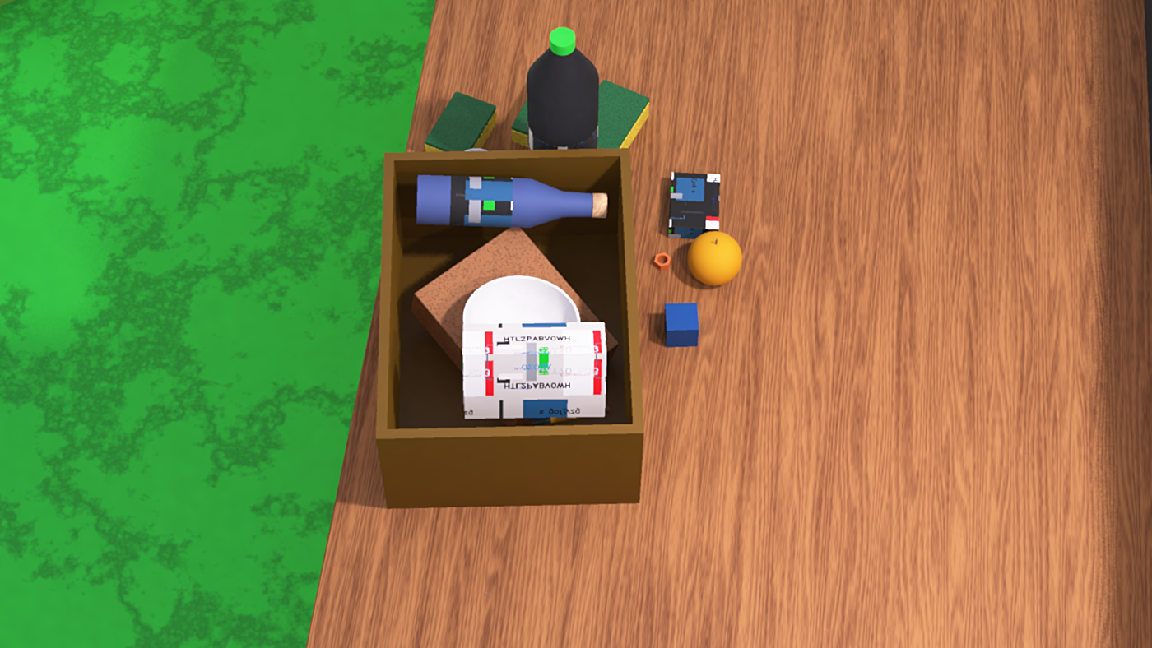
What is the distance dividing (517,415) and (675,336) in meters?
0.283

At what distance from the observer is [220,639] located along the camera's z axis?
331.1cm

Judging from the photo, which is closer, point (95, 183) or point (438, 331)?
point (438, 331)

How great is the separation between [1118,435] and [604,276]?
2.176 feet

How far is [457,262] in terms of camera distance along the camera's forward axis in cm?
264.5

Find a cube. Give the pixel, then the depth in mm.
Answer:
[681, 325], 2552 mm

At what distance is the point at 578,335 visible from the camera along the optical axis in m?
2.343

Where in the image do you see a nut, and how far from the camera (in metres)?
(662, 257), 2.648 metres

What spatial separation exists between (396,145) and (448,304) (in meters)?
1.392

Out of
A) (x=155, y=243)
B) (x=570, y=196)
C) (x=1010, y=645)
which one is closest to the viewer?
(x=1010, y=645)

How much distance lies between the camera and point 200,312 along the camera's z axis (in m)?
3.643

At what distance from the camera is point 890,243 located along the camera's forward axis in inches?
105.00

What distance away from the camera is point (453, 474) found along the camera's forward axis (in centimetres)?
239.2

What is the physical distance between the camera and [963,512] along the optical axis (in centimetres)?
245.9

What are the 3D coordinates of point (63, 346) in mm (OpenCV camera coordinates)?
(-891, 39, 3605)

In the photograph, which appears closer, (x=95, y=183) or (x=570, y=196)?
(x=570, y=196)

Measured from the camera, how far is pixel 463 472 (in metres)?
2.388

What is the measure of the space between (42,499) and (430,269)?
3.700 feet

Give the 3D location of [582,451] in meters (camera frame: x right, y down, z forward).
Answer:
(0.007, 0.144, 2.352)
